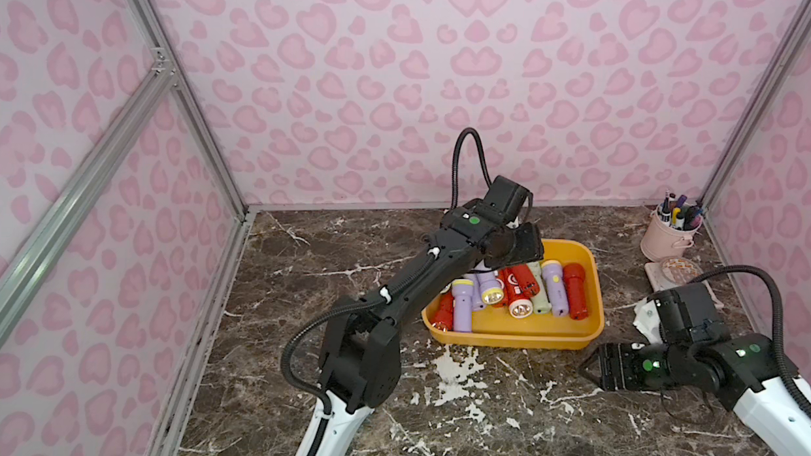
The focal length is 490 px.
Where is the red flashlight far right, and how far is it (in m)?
(575, 274), 1.047 m
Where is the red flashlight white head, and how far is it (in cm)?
(521, 306), 100.4 cm
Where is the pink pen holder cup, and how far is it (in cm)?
(661, 242), 105.4 cm
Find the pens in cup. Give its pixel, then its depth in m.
(676, 211), 1.023 m
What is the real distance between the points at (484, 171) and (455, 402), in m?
0.428
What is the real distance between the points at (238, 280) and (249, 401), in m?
0.294
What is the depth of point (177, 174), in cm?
102.0
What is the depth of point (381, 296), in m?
0.595
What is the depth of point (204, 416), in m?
0.897
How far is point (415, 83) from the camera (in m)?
1.017
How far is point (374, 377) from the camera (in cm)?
58.2
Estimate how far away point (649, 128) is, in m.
1.104
